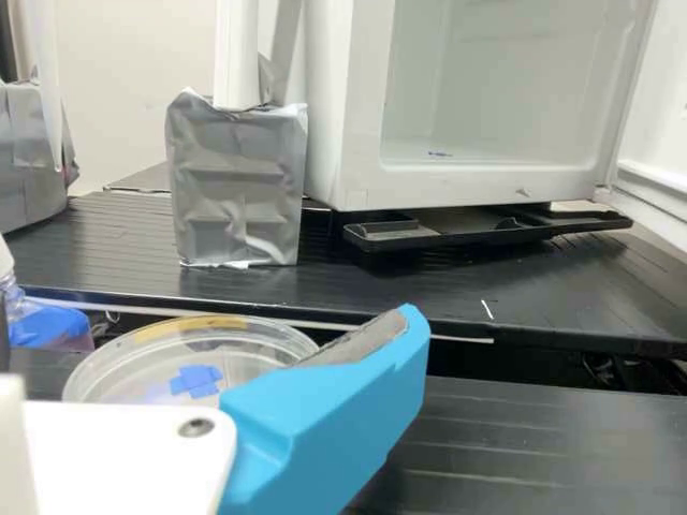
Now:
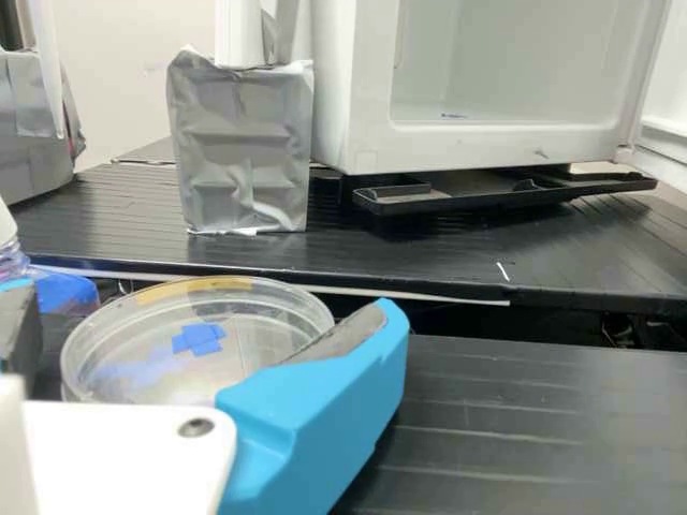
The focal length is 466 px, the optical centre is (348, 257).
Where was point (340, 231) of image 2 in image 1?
[330, 265]
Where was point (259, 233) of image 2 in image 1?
[251, 266]
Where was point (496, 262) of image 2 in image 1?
[480, 299]
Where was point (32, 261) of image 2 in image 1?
[26, 293]
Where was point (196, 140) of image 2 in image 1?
[193, 176]
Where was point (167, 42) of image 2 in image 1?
[162, 70]
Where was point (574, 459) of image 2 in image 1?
[553, 501]
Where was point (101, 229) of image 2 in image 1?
[93, 259]
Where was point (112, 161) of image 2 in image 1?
[104, 189]
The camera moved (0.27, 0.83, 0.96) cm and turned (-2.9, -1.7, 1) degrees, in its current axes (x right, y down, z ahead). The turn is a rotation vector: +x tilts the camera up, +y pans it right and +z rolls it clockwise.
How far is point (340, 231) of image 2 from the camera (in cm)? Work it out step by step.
Same point in image 1: (330, 265)
Lens distortion: small
Corrected for the turn = (330, 265) rotated by (2.9, 1.7, -1) degrees = (344, 242)
Parallax in y = 242 - 231 = 11 px
Pixels from centre = 242 - 257 = -15 px
Depth = (focal length * move down - pixels from centre * move ahead) / parallax = (466 * 0.83 - (-15) * 0.96) / 11 = (386.78 - (-14.4)) / 11 = 401.18 / 11 = 36.5 cm
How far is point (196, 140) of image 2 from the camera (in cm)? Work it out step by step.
Same point in image 1: (193, 176)
Lens distortion: small
Corrected for the turn = (193, 176) rotated by (2.9, 1.7, -1) degrees = (205, 155)
Parallax in y = 155 - 140 = 15 px
Pixels from centre = 155 - 257 = -102 px
Depth = (focal length * move down - pixels from centre * move ahead) / parallax = (466 * 0.83 - (-102) * 0.96) / 15 = (386.78 - (-97.92)) / 15 = 484.7 / 15 = 32.3 cm
